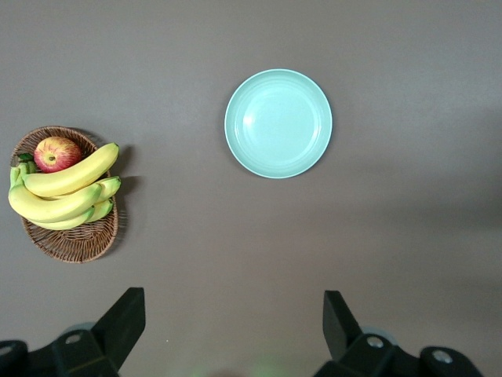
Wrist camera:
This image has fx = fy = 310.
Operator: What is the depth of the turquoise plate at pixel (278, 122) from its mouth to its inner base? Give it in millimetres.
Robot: 14 mm.
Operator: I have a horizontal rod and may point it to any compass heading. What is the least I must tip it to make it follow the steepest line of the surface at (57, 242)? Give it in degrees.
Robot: 34 degrees.
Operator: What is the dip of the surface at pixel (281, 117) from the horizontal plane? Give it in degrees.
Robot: 1 degree.
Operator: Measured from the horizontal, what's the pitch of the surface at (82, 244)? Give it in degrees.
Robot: 22 degrees.
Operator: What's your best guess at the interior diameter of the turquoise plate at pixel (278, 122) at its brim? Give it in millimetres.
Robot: 186 mm.
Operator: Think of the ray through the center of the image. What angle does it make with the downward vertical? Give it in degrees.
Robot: 11 degrees.
